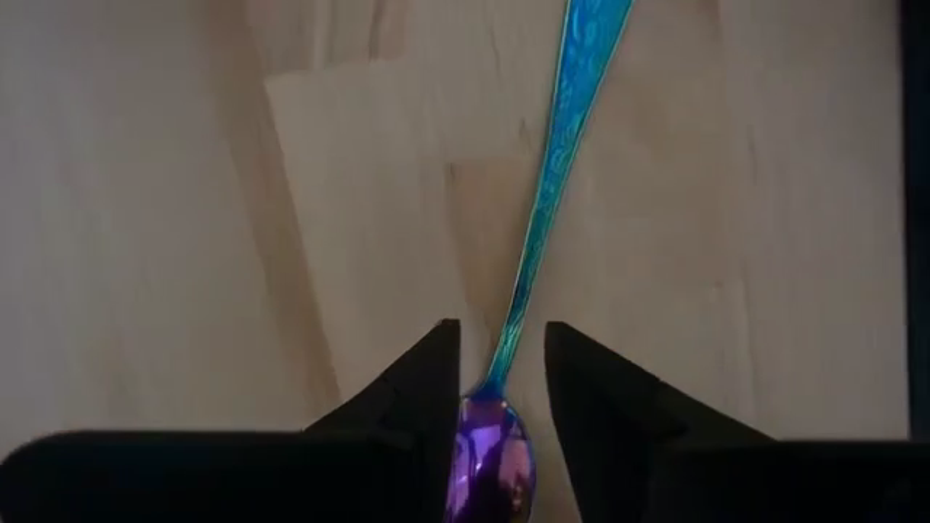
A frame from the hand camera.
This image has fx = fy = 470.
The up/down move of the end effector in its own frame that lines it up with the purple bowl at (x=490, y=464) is 5 cm down.
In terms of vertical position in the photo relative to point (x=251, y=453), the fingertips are further up.
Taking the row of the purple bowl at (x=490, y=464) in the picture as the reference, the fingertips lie above it.
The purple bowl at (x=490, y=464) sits 5 cm from the gripper's fingertips.
